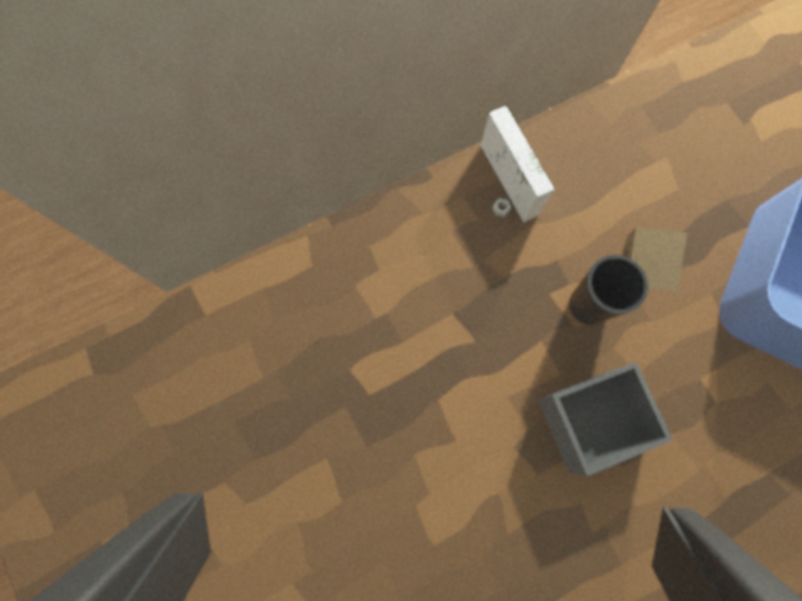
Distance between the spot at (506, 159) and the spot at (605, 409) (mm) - 222 mm
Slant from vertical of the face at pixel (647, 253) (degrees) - 70 deg
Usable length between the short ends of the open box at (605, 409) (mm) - 63 mm
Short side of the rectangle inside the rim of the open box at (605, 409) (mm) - 54 mm
